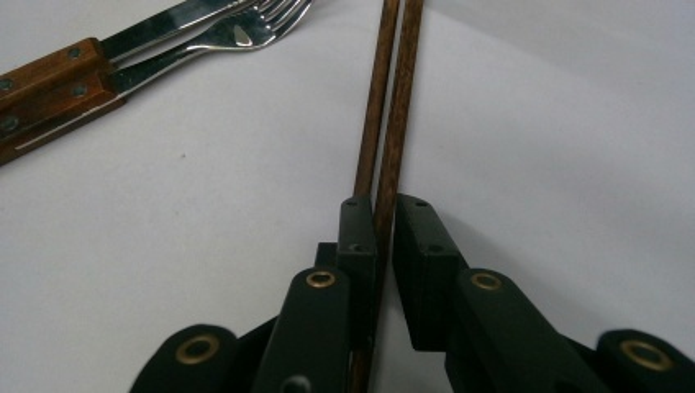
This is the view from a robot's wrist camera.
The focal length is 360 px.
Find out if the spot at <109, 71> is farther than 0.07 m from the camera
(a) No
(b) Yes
(b)
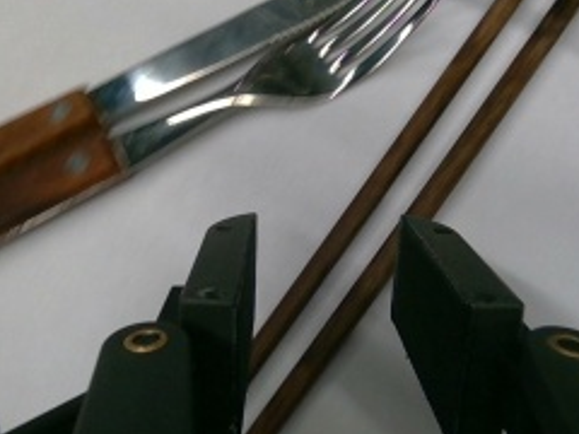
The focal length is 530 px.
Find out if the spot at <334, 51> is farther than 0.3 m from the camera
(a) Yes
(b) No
(b)
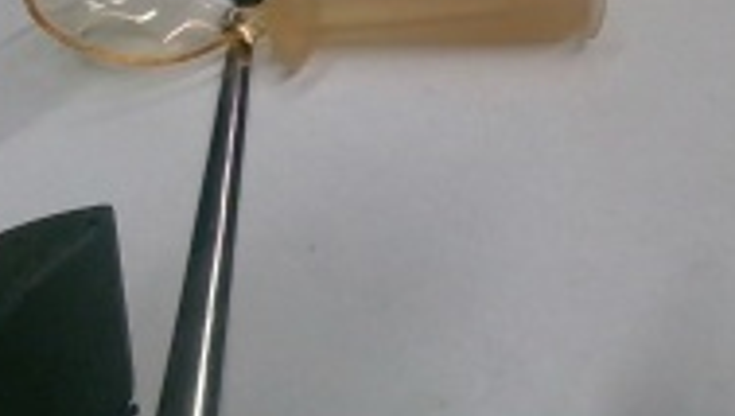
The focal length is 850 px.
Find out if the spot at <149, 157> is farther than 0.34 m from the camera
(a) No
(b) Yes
(a)
